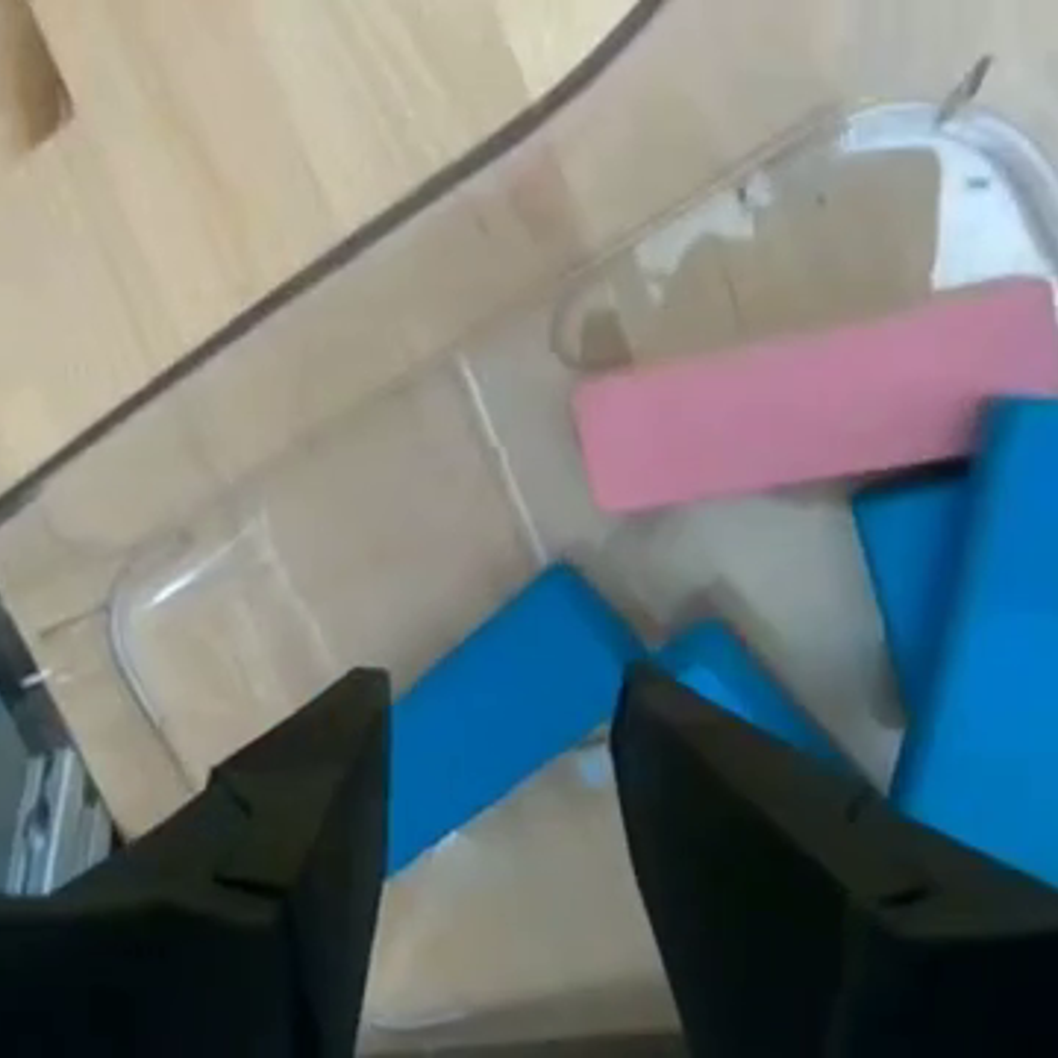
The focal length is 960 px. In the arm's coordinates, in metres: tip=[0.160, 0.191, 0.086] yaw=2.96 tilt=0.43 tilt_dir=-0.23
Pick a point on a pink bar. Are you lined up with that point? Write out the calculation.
Pink bar: at (815, 398)
Where the gripper would land: (657, 515)
Gap right in the picture ≈ 0.024 m
Gap up in the picture ≈ 0.024 m
Picture right, in the arm's axes = (cos(yaw), sin(yaw)) = (cos(2.96), sin(2.96)) = (-0.984, 0.181)
Picture up, in the arm's axes = (-sin(yaw), cos(yaw)) = (-0.181, -0.984)
Move = gap right × picture right + gap up × picture up = 0.024 × (-0.984, 0.181) + 0.024 × (-0.181, -0.984) = (-0.028, -0.019) m
Target = tip + move = (0.160, 0.191) + (-0.028, -0.019) = (0.132, 0.172) m
Distance to move = √((-0.028)² + (-0.019)²) = 0.034 m
Lined up (within 0.02 m)? 0.034 ≥ 0.02, so no
